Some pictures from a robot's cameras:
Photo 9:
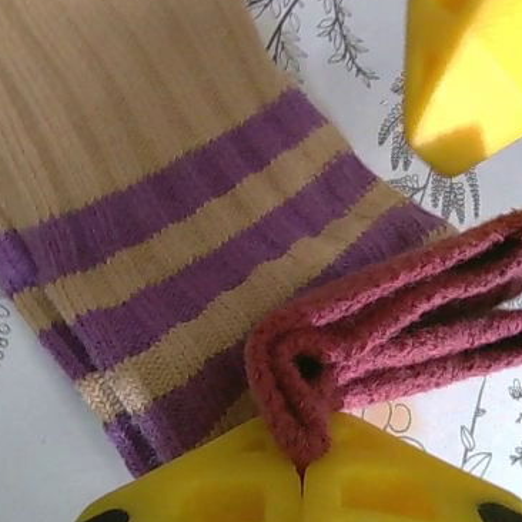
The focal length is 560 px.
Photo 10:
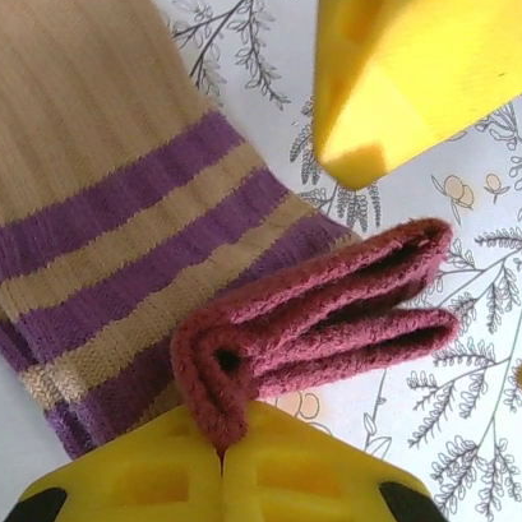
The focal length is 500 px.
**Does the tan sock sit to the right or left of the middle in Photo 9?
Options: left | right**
left

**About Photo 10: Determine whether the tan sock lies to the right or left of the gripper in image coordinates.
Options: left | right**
left

